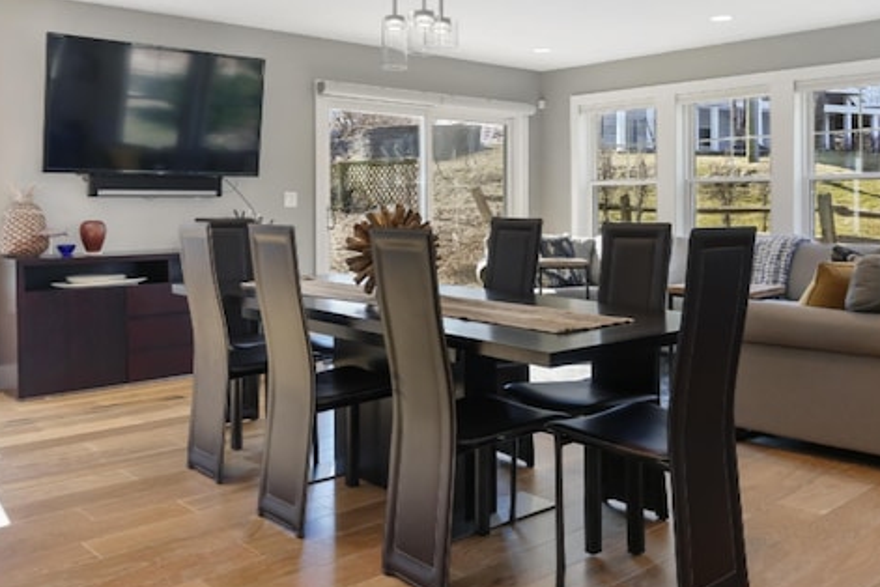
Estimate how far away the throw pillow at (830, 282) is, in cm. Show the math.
Endpoints: (800, 302), (854, 263)
Physical span ≈ 29.9 cm
Span in pixels = √((854 − 800)² + (302 − 263)²) = 67 px
Focal length ≈ 890 px
Distance = focal length × physical span ÷ span in pixels = 890 × 29.9 ÷ 67 = 397.2 cm
